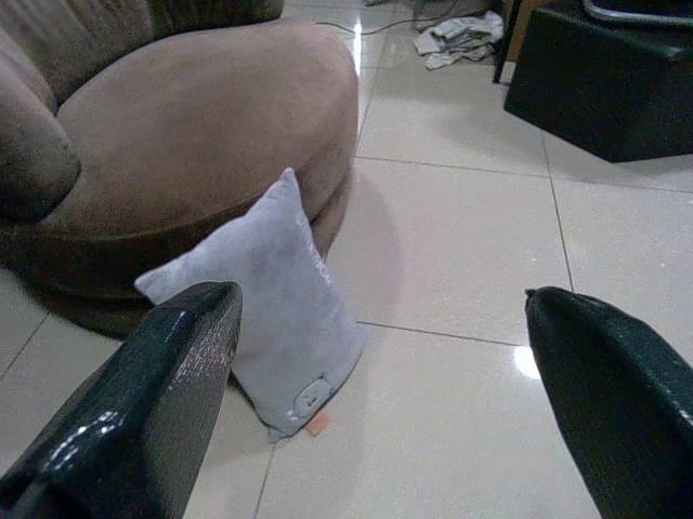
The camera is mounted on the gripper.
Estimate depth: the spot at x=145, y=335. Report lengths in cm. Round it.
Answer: 7 cm
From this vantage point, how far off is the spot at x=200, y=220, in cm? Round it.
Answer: 61 cm
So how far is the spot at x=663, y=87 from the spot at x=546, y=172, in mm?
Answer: 318 mm
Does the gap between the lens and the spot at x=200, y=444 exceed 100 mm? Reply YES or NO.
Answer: NO
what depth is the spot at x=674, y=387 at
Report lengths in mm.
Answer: 62 mm
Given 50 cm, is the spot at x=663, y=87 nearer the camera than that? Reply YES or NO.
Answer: NO
